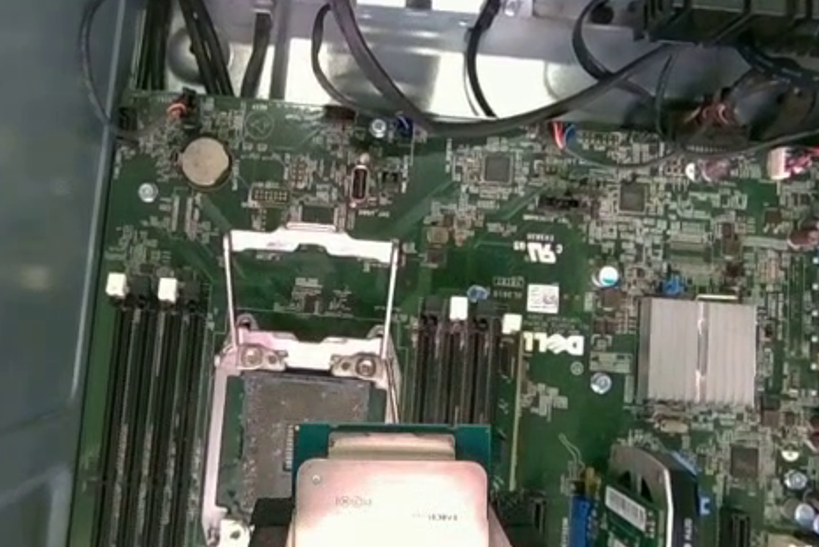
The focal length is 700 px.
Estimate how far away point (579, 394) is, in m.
0.29
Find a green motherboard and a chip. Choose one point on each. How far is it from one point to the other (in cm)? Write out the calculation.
Green motherboard: pixel (543, 269), depth ≈ 29.2 cm
Chip: pixel (498, 164), depth ≈ 29.6 cm
Gap across the image ≈ 4.8 cm
Depth gap = 29.6 - 29.2 = 0.4 cm
Total distance = sqrt(gap across the image^2 + depth gap^2) = sqrt(4.8^2 + 0.4^2) = 4.8 cm
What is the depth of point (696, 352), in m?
0.28
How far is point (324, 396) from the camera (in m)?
0.28
